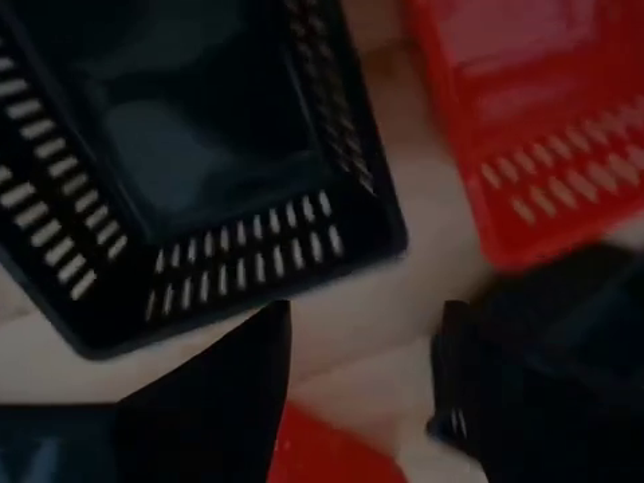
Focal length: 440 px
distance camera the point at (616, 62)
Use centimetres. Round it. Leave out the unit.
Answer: 17
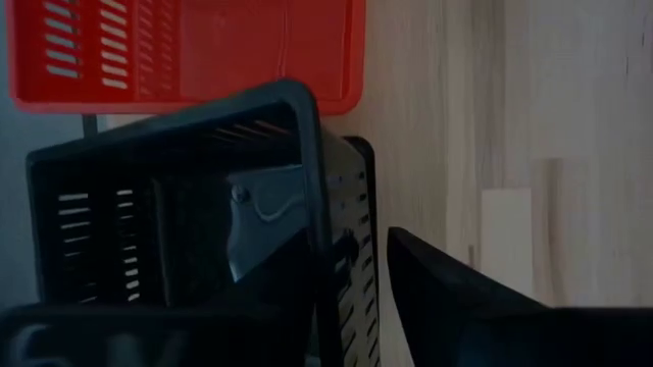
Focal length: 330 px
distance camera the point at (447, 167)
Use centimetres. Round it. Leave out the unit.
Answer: 30
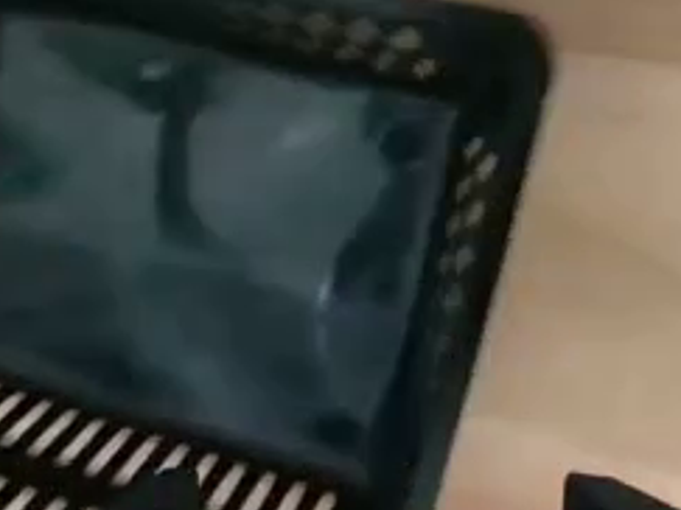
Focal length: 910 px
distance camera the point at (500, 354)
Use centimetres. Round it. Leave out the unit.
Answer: 19
